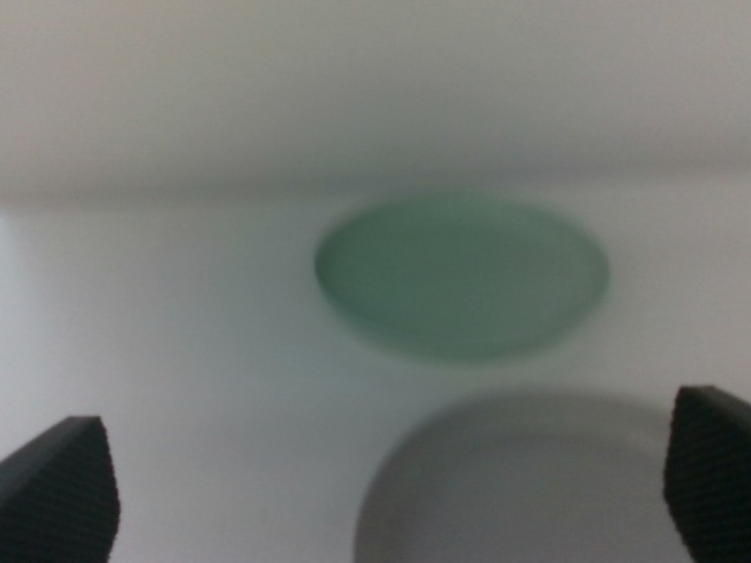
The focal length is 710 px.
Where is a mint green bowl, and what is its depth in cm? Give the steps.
Location: (462, 277)
Opposite edges: (316, 276), (609, 276)
Size in pixels = 609 − 316 = 293 px
Actual size ≈ 18.6 cm
Depth = focal length × actual size / size in pixels = 710 × 18.6 / 293 = 45.1 cm
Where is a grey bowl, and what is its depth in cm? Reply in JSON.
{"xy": [517, 485], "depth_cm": 32.3}
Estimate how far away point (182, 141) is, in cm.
58.8
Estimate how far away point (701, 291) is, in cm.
43.9
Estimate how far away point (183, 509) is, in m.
0.32
